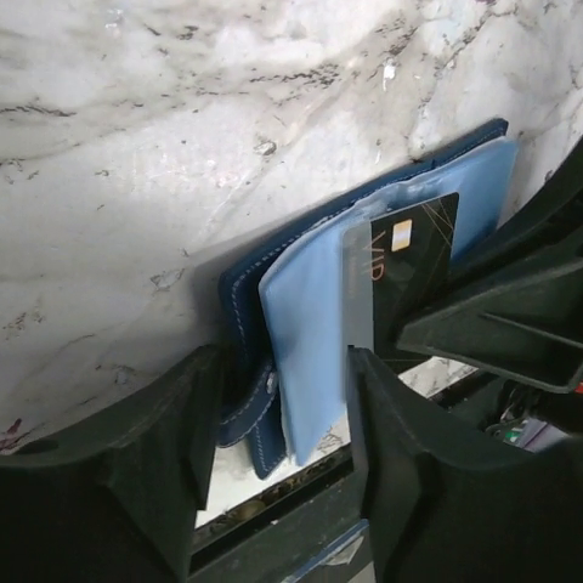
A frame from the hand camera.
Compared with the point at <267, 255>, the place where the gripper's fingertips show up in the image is lower.
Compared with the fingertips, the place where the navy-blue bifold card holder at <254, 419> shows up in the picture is lower.
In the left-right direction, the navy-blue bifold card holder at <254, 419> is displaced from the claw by 10 millimetres left.
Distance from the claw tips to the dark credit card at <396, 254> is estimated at 61 millimetres.
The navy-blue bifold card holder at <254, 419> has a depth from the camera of 157 millimetres.
